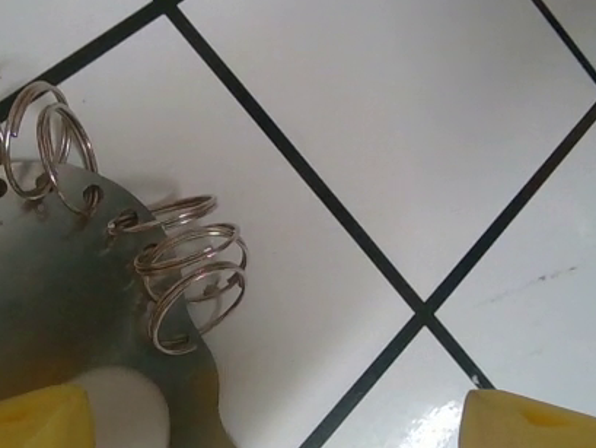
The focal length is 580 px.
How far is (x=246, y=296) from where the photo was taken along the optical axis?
132mm

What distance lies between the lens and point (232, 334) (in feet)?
0.426

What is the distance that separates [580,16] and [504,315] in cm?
10.2

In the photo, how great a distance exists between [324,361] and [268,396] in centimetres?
1.6

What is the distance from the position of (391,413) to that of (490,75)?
0.325 feet

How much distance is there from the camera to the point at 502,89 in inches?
6.70

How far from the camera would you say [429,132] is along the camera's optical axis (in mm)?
158

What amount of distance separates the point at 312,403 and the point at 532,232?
8.1cm

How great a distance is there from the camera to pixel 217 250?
0.431ft

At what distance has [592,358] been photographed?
168 millimetres

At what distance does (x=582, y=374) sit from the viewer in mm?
165

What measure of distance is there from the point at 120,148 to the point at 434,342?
0.298 feet

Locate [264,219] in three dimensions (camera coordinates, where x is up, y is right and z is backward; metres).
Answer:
(0.001, -0.008, -0.137)

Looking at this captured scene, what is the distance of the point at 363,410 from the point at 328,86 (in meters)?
0.081

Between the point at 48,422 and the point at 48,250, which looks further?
the point at 48,250

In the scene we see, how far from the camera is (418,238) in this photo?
152 millimetres

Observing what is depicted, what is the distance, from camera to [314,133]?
0.145 m

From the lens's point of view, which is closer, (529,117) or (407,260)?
(407,260)

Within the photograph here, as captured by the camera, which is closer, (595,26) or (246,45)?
(246,45)

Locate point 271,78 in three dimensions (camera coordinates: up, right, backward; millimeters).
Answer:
(36, -7, -143)

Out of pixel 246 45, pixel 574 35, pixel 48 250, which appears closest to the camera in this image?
pixel 48 250

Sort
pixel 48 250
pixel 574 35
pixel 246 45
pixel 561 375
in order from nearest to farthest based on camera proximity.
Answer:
pixel 48 250
pixel 246 45
pixel 561 375
pixel 574 35

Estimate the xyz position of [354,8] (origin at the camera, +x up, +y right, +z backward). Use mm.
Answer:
(59, 15, -155)
